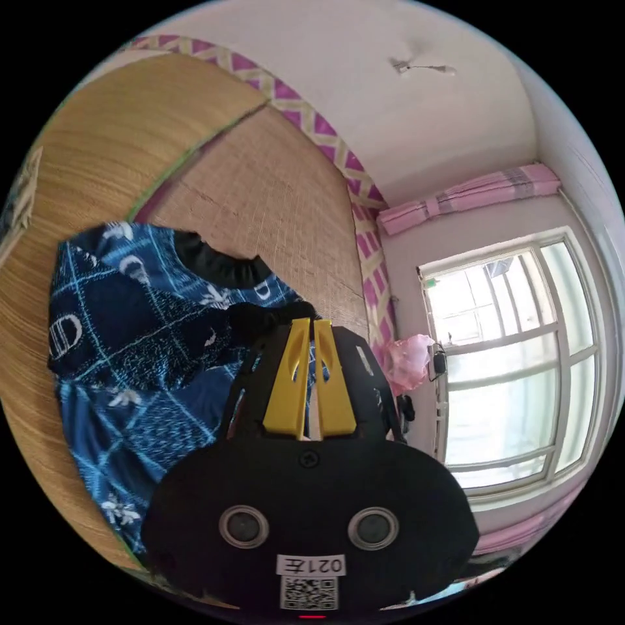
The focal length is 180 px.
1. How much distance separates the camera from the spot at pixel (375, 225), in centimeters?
About 172.4 centimeters.
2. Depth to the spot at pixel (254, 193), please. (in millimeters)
The depth is 480 millimeters.
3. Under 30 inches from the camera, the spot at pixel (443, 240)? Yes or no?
No
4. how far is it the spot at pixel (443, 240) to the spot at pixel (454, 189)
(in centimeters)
49.6 centimeters or so.
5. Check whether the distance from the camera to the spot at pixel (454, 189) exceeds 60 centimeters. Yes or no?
Yes
